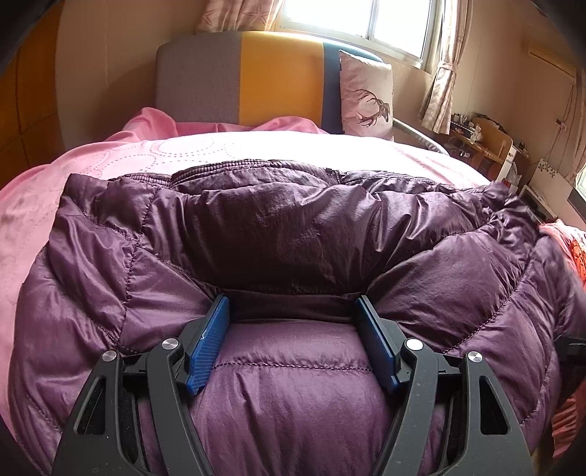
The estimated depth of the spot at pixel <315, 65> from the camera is 80.1 cm.
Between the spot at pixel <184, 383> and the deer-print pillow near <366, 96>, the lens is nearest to the spot at pixel <184, 383>.
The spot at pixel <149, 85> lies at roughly 71.2 cm from the camera.
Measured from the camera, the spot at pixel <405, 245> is 12.5 cm away.
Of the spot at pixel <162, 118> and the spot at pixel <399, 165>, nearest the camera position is the spot at pixel <399, 165>.
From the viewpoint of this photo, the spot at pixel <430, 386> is 5.0 cm away.
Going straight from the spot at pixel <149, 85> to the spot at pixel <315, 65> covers 80.1 cm.
